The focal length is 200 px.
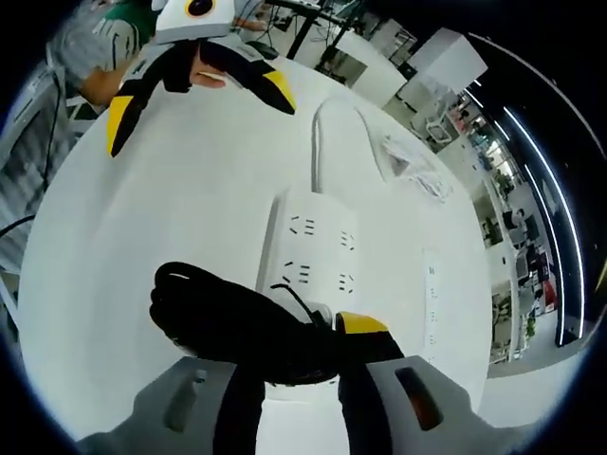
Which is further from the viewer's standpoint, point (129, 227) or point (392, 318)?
point (392, 318)

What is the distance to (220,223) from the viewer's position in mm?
190

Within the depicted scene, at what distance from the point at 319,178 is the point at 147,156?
220 millimetres

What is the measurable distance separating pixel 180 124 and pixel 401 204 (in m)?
0.369

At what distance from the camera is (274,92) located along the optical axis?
6.06 inches

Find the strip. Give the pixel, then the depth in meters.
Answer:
[313, 246], 0.197 meters

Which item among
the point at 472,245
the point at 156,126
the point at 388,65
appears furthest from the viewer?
the point at 388,65

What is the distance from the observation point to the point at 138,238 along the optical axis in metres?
0.143

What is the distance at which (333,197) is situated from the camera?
0.836 feet

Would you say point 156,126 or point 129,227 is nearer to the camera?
point 129,227

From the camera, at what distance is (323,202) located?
226 mm

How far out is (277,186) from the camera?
0.233 meters

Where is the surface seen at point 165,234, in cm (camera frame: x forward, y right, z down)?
(15.9, -12.9, 0.7)

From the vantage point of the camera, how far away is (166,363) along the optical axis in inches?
4.59

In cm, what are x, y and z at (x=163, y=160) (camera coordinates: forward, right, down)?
(17.8, -15.5, -7.5)

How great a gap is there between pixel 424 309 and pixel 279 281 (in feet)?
0.803

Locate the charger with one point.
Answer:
(313,315)

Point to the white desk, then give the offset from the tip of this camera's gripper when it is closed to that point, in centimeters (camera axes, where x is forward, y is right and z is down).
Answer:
[171, 190], offset (4.6, -14.6, -9.4)

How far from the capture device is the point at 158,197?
164mm

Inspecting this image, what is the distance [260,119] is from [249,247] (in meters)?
0.189
